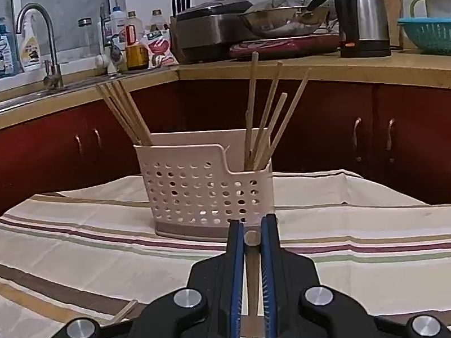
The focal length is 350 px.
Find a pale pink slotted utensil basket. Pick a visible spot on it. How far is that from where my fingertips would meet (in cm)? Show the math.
Where the fingertips would meet: at (254, 239), depth ≈ 12.9 cm
Pale pink slotted utensil basket: at (200, 187), depth ≈ 45.6 cm
Forward = object depth − fingertip depth = 45.6 − 12.9 = 32.7 cm
Right of the fingertips ≈ -7.0 cm
Down from the fingertips ≈ 2.2 cm
Straight-line distance = √(forward² + right² + down²) = √(32.7² + (-7.0)² + 2.2²) = 33.5 cm
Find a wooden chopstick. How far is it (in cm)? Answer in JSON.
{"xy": [253, 154], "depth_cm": 42.9}
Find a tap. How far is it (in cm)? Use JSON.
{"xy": [53, 78], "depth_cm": 123.0}
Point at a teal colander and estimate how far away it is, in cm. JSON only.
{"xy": [432, 35], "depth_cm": 84.3}
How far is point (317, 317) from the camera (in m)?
0.071
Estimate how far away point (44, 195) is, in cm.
68.0
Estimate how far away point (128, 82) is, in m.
1.056
